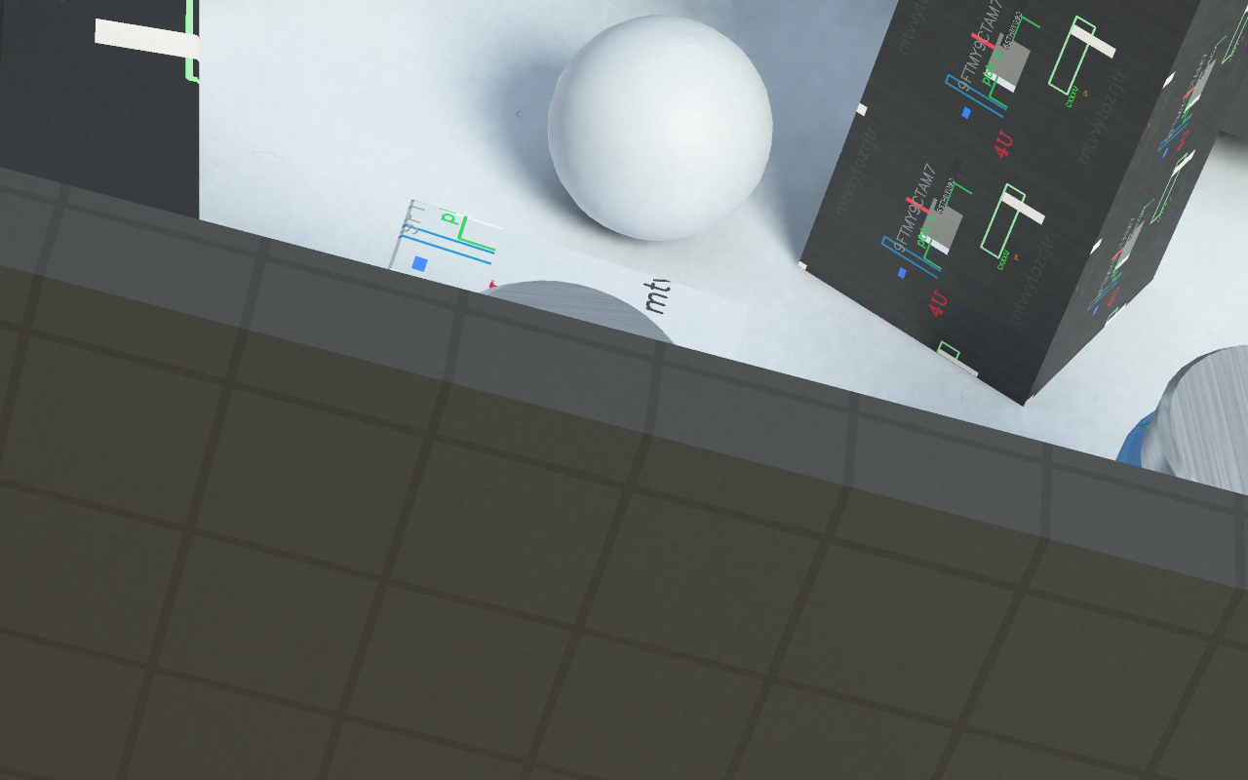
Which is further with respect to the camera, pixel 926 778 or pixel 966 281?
pixel 966 281

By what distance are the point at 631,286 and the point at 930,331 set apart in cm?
16.4

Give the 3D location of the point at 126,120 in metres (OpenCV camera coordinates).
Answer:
(-0.118, -0.064, 1.028)

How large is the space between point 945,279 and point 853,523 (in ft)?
1.636

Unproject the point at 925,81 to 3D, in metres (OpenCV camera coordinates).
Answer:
(0.074, -0.076, 1.066)

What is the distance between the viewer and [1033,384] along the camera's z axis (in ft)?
3.582

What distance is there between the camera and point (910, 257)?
1.094 meters

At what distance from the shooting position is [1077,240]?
3.487 ft

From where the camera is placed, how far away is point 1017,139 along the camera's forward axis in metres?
1.059

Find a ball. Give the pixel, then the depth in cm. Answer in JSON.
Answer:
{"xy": [660, 128], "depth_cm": 106.7}

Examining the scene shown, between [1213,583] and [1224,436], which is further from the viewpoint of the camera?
[1224,436]

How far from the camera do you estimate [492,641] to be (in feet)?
2.024

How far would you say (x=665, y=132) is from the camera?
106.7 centimetres

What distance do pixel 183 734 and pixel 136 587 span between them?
0.029 meters

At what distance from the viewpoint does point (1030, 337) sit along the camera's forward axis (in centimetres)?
108.5

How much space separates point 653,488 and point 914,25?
0.480 metres

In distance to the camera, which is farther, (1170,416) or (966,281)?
(966,281)

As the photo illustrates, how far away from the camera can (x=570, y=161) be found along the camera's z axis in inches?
42.53
